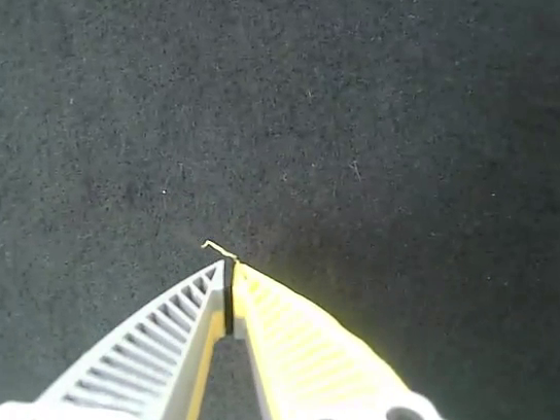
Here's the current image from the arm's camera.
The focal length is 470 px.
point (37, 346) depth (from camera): 16.5 centimeters.
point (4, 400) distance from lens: 16.3 centimeters.
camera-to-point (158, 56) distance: 17.8 centimeters.
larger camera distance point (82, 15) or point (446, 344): Point (82, 15).
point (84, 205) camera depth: 17.1 centimeters.
